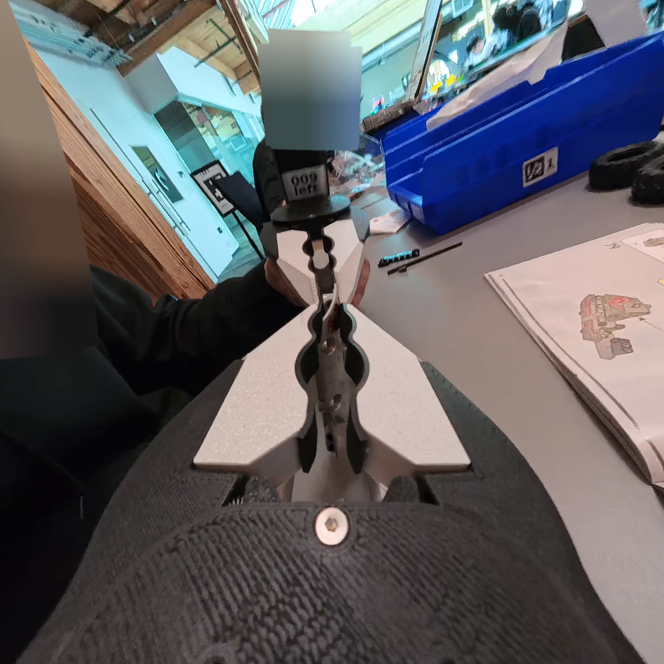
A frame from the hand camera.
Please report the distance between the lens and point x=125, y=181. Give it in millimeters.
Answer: Estimated at 736 mm.
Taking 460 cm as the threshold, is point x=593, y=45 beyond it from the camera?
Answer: no
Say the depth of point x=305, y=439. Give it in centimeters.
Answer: It's about 7.1 cm away.
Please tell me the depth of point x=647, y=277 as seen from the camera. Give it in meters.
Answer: Estimated at 0.190 m.
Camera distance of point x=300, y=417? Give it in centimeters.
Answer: I'd say 7.5 cm.
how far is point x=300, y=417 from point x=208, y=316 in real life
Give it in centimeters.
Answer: I'd say 32.6 cm.
